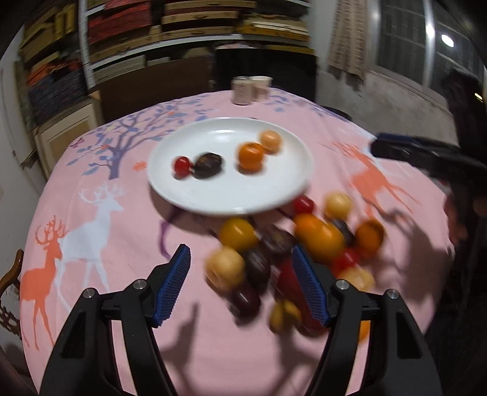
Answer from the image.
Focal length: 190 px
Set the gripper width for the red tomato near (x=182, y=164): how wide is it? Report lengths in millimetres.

about 29 millimetres

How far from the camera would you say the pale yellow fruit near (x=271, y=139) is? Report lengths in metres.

about 0.309 metres

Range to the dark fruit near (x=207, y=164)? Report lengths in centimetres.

about 26.6 centimetres

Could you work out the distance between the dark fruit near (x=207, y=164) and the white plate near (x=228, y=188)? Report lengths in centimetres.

about 4.7 centimetres

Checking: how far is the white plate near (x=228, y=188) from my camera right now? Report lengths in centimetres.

about 26.2 centimetres

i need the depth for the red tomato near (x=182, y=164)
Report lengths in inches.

about 10.4 inches

